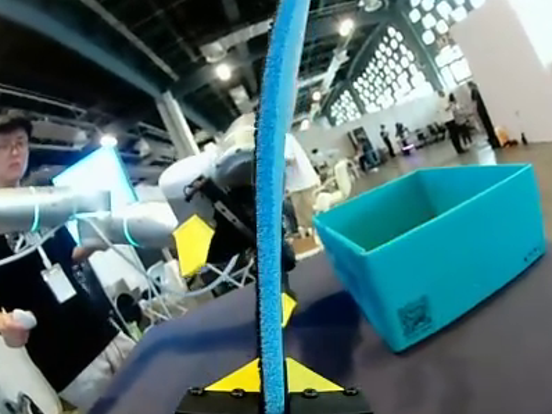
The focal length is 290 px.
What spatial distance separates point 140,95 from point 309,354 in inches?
271.82

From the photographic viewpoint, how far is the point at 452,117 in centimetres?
549.3

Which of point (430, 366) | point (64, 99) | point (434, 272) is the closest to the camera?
point (430, 366)

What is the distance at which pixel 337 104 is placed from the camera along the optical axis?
7522 mm

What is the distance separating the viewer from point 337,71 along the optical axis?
24.528ft

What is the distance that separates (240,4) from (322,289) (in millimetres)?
5771

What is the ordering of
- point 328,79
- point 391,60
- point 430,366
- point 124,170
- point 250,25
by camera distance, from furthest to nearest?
point 328,79 > point 391,60 > point 250,25 > point 124,170 > point 430,366

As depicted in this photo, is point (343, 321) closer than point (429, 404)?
No

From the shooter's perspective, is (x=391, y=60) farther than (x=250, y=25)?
Yes

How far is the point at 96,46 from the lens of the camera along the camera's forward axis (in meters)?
3.900

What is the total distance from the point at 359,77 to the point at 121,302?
787.7 cm

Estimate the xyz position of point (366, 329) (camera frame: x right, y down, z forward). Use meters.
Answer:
(0.135, 0.177, 0.387)

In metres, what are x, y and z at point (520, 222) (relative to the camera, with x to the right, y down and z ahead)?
(0.333, 0.006, 0.296)

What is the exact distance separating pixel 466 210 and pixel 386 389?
224 mm

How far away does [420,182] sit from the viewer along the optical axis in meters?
0.644

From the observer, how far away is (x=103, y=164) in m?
1.810

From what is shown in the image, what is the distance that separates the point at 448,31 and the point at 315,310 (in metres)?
6.669

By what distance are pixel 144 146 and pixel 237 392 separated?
7726 mm

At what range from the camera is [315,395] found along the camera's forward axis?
73 millimetres

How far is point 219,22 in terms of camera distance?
5049 millimetres

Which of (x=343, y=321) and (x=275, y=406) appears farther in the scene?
(x=343, y=321)

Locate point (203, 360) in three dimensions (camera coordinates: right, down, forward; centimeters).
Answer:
(-14.8, 30.2, 51.3)

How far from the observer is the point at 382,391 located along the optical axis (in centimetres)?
25.5
